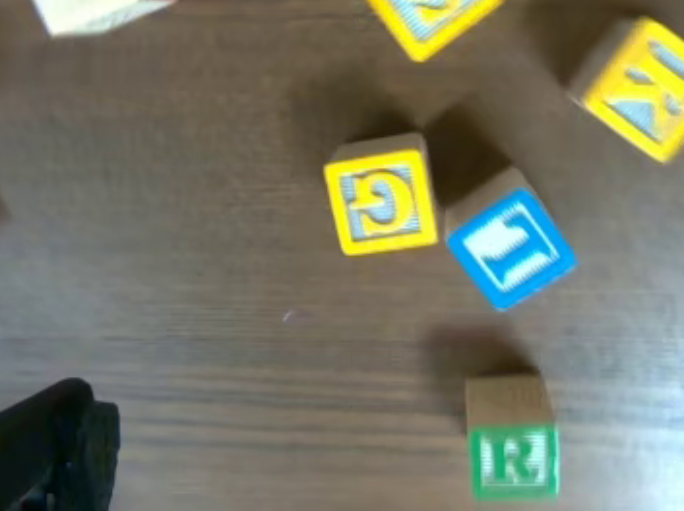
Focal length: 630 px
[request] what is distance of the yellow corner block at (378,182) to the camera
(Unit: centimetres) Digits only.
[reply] 19
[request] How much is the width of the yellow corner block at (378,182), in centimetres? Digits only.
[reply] 3
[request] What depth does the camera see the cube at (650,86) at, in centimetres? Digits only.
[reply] 18
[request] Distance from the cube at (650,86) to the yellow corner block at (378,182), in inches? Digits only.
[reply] 3
